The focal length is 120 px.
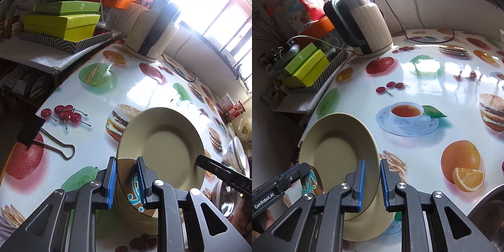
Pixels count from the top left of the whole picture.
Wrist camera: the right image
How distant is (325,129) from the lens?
0.544 ft

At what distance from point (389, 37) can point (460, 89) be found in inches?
11.10

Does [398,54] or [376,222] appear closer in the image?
[376,222]

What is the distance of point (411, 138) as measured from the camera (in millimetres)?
178

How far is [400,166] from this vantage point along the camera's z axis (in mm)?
165

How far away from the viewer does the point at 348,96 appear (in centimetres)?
28.5

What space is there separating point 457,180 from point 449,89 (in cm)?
16.1

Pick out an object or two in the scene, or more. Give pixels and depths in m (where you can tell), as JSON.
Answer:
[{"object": "cream kettle", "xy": [366, 29], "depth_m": 0.259}, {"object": "steel bowl", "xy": [498, 215]}]

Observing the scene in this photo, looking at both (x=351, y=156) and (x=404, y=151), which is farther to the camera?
(x=404, y=151)

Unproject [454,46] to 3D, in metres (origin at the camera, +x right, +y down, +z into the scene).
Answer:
(0.238, -0.245, 0.246)

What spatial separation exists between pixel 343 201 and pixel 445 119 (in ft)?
0.59

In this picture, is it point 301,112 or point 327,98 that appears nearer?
point 327,98

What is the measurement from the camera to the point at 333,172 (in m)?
0.14

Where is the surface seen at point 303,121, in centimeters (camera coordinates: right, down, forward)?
(-55.4, -4.0, 76.5)

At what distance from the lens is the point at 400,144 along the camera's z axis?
7.12 inches

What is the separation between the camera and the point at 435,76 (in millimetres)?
216

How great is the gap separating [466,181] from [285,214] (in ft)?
0.64

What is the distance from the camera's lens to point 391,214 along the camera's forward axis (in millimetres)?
123
